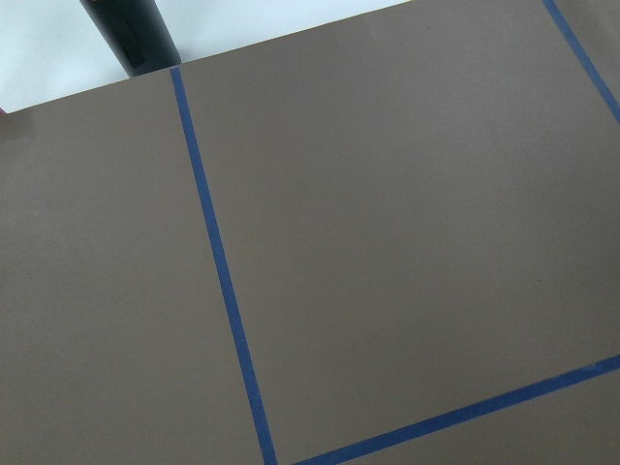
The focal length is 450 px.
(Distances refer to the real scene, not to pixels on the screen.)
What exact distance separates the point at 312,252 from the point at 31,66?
0.420m

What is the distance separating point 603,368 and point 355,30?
39.0cm

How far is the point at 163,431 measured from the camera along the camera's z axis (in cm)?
35.7

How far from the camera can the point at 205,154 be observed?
434 millimetres

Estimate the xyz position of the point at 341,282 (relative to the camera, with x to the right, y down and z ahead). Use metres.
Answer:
(0.027, 0.041, 0.390)

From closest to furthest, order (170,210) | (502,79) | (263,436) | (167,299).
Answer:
(263,436) < (167,299) < (170,210) < (502,79)

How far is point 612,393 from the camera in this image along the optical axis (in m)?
0.352

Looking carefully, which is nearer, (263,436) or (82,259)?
(263,436)

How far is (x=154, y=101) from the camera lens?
45.6 cm

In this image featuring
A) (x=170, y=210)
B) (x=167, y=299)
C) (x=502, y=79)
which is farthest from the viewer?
(x=502, y=79)

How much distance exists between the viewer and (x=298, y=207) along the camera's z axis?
41.3 centimetres

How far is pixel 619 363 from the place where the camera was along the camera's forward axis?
0.359m

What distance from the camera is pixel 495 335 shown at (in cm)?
37.0

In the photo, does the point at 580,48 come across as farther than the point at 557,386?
Yes

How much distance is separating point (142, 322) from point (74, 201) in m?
0.138

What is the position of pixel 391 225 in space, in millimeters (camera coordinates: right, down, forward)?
(73, -9, 404)

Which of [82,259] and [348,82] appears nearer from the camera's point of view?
[82,259]

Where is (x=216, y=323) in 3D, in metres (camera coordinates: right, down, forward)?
(-0.080, 0.075, 0.383)

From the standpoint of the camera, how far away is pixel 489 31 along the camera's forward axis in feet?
1.530

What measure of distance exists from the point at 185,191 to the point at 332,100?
169 mm

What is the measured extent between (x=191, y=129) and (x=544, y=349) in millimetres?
373

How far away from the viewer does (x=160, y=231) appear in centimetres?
41.1

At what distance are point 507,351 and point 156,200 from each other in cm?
33.4
